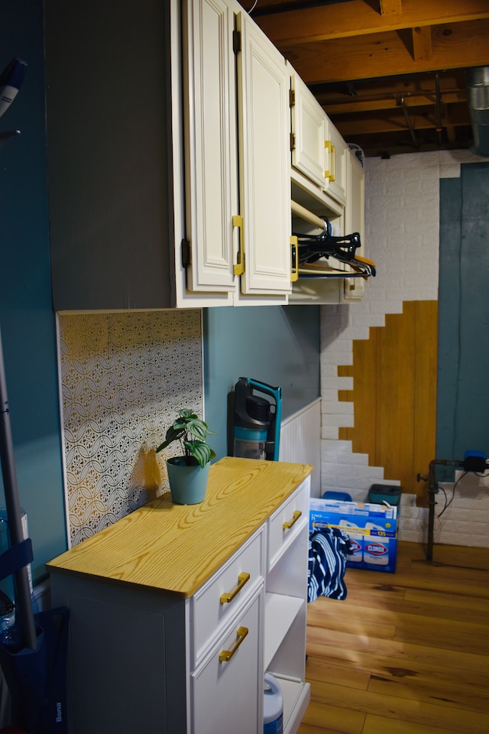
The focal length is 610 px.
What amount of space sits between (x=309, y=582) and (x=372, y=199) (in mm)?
2372

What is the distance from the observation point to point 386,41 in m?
2.48

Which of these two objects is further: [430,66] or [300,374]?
[300,374]

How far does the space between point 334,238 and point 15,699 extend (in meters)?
1.75

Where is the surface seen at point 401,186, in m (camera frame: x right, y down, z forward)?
(0.99, -1.14, 3.82)

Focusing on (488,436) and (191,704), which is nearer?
(191,704)

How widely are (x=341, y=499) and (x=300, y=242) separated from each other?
2.19 metres

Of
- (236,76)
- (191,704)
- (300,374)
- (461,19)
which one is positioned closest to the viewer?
(191,704)

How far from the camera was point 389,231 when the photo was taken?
3879 mm

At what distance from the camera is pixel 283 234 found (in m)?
1.90

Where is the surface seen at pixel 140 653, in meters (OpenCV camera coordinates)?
(-0.22, 0.61, 1.29)

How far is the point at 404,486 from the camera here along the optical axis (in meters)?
3.96

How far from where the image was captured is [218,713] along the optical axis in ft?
4.58

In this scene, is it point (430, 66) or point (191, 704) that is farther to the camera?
point (430, 66)

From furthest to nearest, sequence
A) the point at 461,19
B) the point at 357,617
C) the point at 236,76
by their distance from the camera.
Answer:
1. the point at 357,617
2. the point at 461,19
3. the point at 236,76

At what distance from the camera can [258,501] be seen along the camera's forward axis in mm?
1755

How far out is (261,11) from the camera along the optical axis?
7.39 ft

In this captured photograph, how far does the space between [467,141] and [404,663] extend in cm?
291

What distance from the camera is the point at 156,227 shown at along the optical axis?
1.32 m

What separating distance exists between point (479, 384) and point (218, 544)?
9.18ft

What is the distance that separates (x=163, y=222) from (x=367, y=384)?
2913 mm

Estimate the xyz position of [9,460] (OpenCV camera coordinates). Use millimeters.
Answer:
(-397, 158, 1024)

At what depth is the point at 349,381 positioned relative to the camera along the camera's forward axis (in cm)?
405
